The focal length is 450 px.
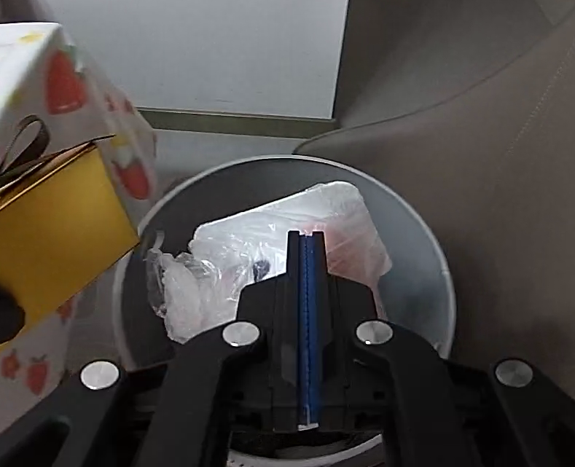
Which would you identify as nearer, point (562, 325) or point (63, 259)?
point (63, 259)

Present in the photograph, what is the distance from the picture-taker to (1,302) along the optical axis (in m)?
0.13

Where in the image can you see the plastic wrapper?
[216, 255]

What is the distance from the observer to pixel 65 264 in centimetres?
14.4

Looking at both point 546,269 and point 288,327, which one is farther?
point 546,269

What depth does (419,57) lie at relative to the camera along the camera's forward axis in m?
1.52

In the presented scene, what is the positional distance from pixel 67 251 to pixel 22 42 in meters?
0.38

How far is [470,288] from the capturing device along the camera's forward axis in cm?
46.4

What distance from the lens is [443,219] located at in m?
0.51

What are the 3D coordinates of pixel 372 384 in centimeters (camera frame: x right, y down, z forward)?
(1.5, 2.8, 7.8)

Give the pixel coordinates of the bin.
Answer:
(420, 240)

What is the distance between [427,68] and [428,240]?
4.551 feet

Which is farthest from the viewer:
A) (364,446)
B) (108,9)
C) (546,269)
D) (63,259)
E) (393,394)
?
(108,9)

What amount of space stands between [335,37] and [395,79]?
1.720 ft

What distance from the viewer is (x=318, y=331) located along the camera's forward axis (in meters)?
0.09

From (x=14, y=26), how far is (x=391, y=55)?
1.38 meters

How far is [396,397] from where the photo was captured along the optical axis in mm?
68

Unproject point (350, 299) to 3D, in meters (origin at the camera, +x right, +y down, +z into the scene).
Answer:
(0.014, 0.015, 0.100)

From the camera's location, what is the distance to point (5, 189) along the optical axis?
122mm
